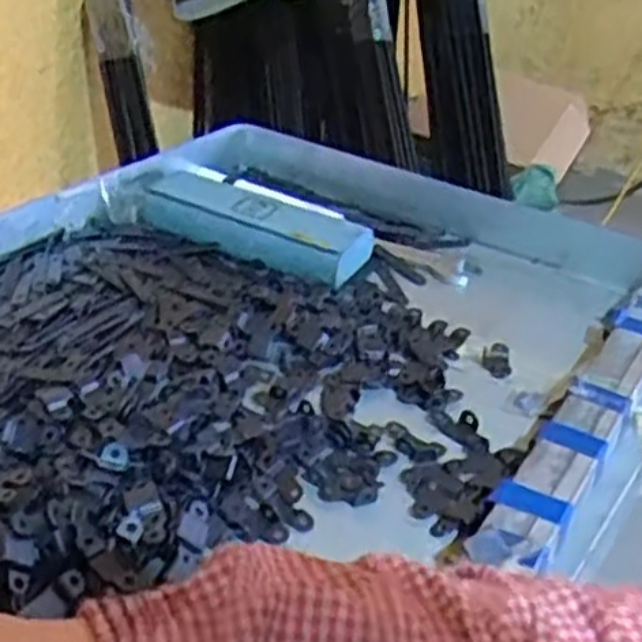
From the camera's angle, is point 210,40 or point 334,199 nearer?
point 334,199

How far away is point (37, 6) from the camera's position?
1.45 m

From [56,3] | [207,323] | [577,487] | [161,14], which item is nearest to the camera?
[577,487]

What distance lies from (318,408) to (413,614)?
0.720 ft

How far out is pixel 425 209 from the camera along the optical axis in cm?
71.6

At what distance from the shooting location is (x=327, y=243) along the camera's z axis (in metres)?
0.64

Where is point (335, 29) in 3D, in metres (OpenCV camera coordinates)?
(0.024, -0.469, 1.534)

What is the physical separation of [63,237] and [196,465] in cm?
26.8

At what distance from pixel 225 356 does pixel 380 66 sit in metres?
1.11

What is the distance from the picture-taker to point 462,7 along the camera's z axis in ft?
5.40

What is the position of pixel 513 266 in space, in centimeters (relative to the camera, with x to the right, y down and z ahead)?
(13.5, -3.9, 68.3)

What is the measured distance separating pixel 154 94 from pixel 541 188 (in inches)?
30.34

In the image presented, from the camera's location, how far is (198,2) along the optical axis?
1.45 m

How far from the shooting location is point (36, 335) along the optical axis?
1.761 ft

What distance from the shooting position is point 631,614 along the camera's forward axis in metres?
0.31

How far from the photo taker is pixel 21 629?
0.916 feet

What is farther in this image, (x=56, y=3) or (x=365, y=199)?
(x=56, y=3)

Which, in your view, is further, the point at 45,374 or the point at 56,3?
the point at 56,3

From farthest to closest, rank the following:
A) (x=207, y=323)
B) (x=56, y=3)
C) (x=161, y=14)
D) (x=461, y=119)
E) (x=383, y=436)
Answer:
(x=461, y=119) > (x=161, y=14) > (x=56, y=3) > (x=207, y=323) > (x=383, y=436)

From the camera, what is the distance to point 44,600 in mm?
384

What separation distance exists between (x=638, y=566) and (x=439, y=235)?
3.854 feet

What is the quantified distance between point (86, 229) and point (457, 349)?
273 mm

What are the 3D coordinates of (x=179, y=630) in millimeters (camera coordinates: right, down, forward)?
(-41, 89, 280)
